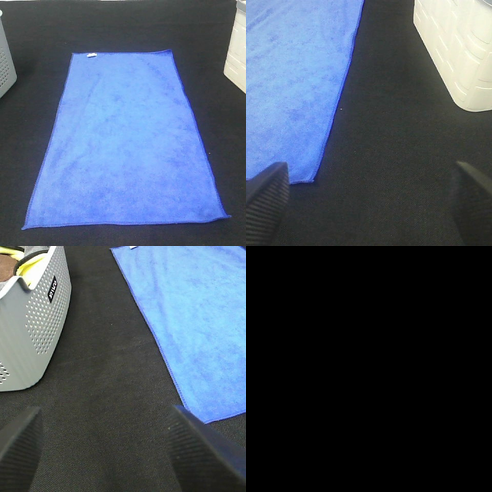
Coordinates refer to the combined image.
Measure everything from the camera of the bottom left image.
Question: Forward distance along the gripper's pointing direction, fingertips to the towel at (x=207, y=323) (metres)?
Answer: about 0.388 m

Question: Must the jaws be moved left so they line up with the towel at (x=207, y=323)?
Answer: nope

